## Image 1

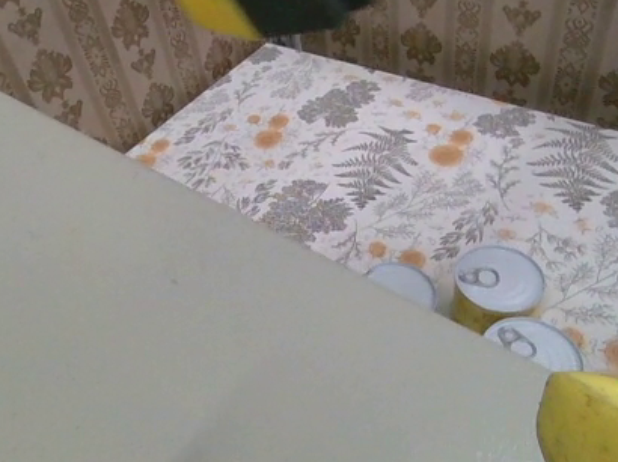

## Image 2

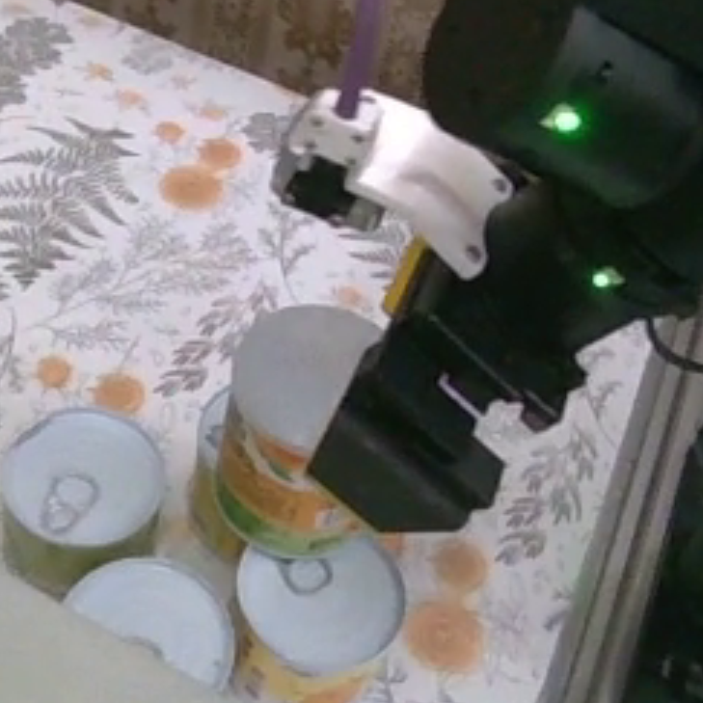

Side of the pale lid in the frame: left.
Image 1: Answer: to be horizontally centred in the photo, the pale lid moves left.
